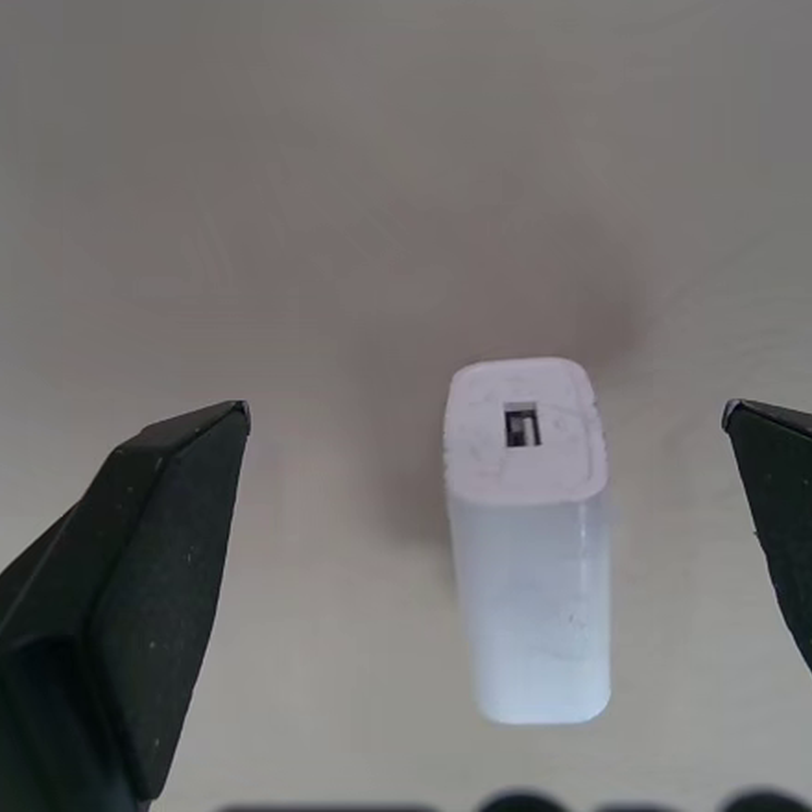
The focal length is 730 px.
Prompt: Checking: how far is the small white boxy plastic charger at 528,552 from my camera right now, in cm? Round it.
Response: 10 centimeters

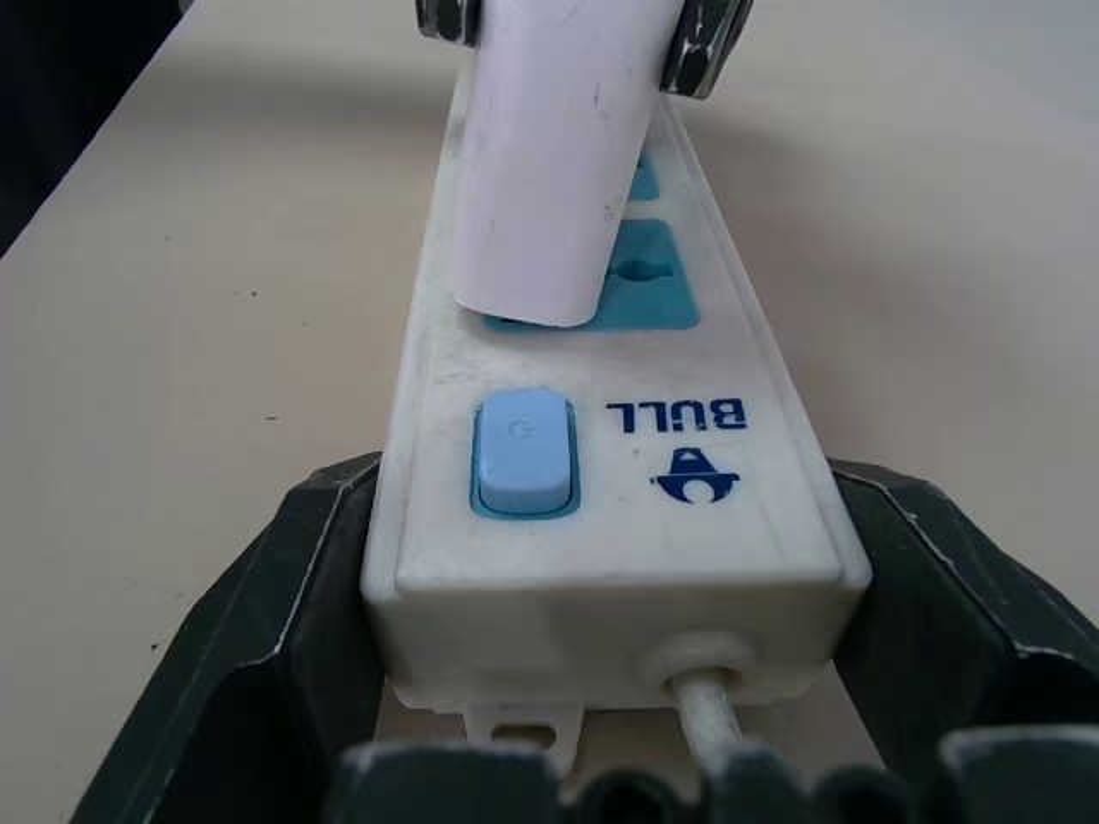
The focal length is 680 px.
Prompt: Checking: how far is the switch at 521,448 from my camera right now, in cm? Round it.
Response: 8 centimeters

